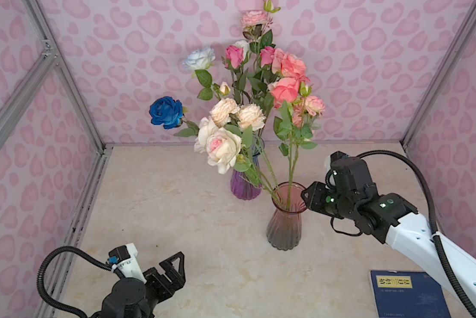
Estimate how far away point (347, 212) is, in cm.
64.2
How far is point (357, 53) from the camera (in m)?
0.996
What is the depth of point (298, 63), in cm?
74.9
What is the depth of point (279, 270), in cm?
91.5
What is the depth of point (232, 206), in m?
1.062
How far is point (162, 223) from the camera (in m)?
1.022
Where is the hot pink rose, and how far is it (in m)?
(266, 54), 0.828 m
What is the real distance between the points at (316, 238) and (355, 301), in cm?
20.0
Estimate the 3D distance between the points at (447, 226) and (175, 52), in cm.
103.6
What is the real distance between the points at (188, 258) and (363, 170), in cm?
57.5
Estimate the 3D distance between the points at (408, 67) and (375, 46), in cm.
14.6
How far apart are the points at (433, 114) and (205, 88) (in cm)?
81.6
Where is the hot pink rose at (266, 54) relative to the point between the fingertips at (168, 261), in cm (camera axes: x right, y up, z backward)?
23.7, 51.1, -7.1
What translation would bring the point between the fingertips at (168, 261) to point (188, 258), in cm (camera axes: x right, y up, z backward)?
1.8, -4.6, -19.1
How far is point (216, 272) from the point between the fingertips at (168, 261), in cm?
20.2
